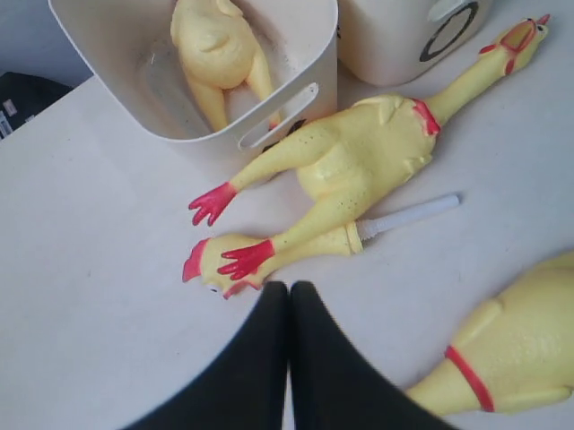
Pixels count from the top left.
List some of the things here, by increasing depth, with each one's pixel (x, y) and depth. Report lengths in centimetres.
- yellow rubber chicken: [515, 353], 31.0 cm
- yellow rubber chicken: [348, 160], 36.7 cm
- white plastic bin: [384, 43], 37.8 cm
- yellow rubber chicken: [205, 258], 40.3 cm
- yellow rubber chicken: [218, 49], 42.6 cm
- white plastic bin: [126, 44], 48.5 cm
- black object: [22, 97], 80.6 cm

